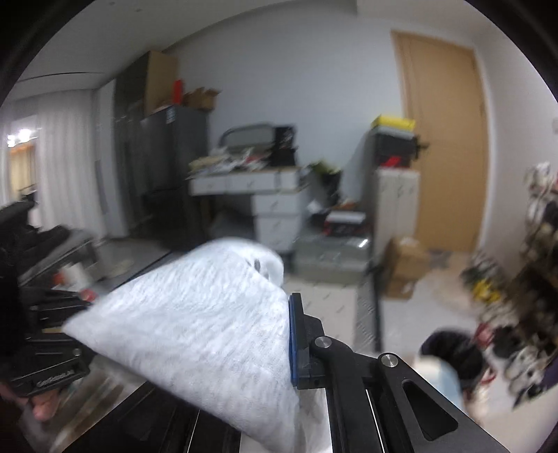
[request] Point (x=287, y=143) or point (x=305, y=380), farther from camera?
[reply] point (x=287, y=143)
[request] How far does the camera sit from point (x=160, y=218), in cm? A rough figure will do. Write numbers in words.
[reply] two hundred centimetres
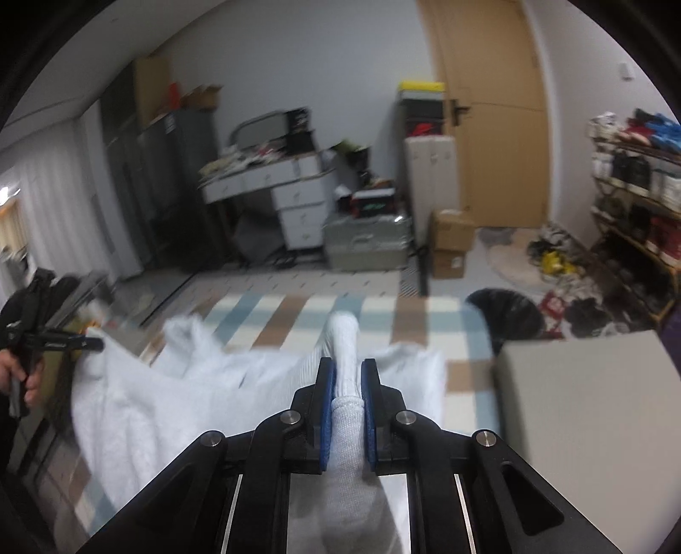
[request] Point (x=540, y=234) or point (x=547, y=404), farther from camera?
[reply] point (x=540, y=234)
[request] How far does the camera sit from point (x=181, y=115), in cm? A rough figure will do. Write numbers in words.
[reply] one hundred forty centimetres
